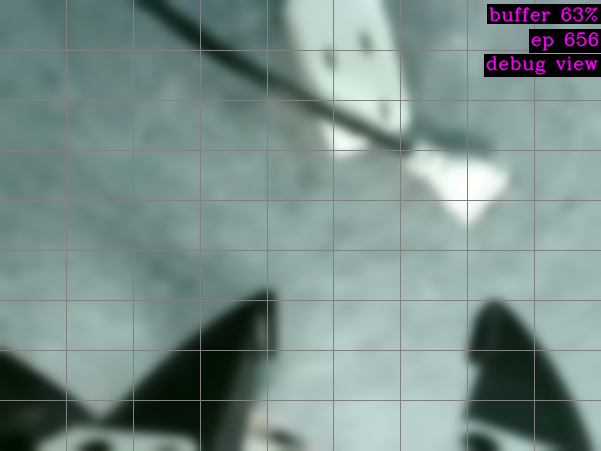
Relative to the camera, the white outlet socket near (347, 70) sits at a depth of 0.129 m.
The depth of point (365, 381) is 0.208 m.
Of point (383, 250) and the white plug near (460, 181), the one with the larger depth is point (383, 250).
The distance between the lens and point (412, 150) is 0.155 m.
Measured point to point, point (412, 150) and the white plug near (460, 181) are 0.021 m apart.
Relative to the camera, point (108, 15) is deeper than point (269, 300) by 0.028 m.
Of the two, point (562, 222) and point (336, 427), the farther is point (336, 427).
